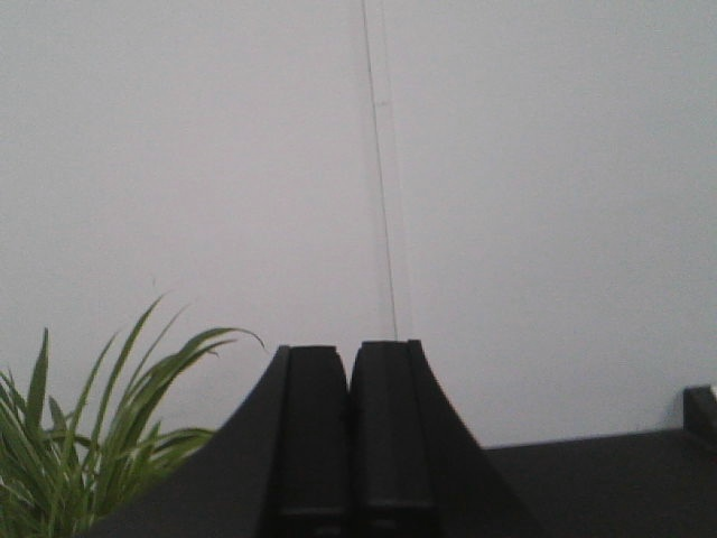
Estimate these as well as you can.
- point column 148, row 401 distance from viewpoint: 57.9 centimetres.
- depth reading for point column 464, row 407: 89.0 centimetres.
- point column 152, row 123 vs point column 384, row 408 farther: Point column 152, row 123.
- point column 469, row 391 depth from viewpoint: 89.2 centimetres.
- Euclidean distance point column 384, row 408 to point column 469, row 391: 84.7 centimetres.
